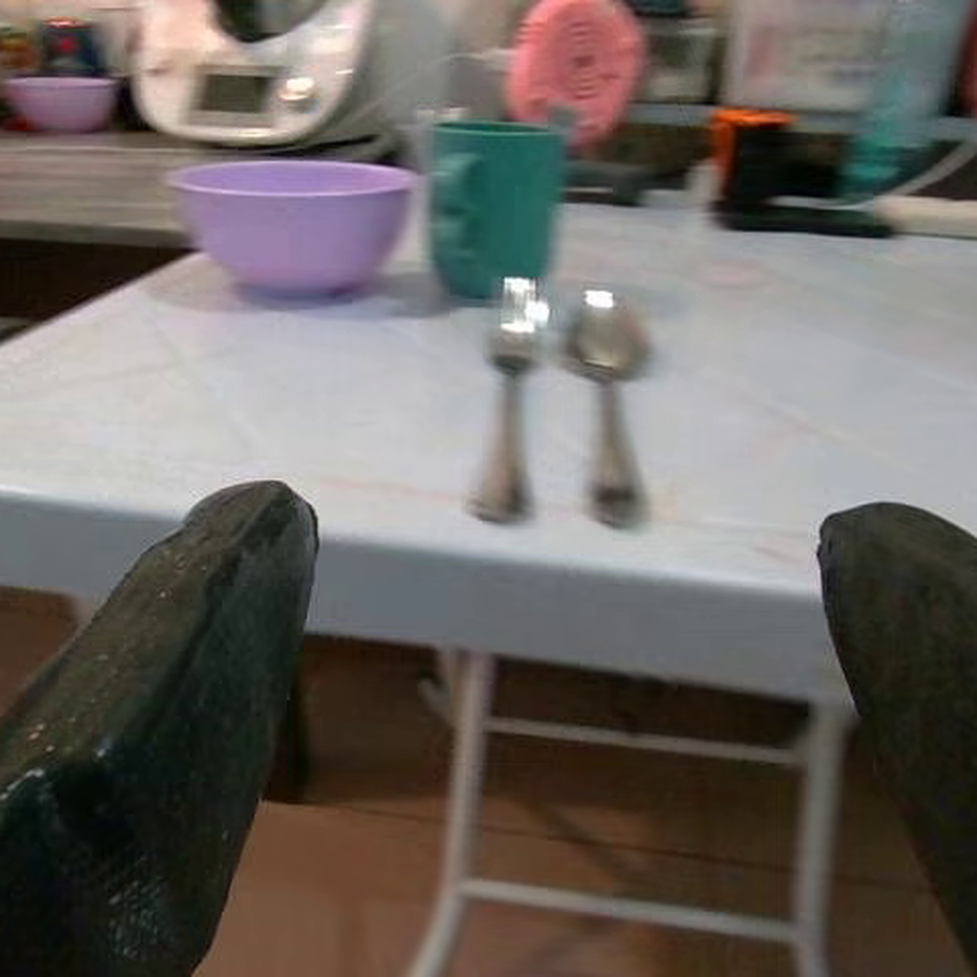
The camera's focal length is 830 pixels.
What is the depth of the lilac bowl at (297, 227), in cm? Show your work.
Actual size ≈ 11.4 cm
Opposite edges: (190, 227), (401, 227)
Apparent size = 401 − 190 = 211 px
Distance from the camera = focal length × actual size ÷ apparent size = 830 × 11.4 ÷ 211 = 44.8 cm
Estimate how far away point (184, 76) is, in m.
0.979
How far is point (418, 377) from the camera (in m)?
0.368
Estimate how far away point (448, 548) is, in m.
0.251
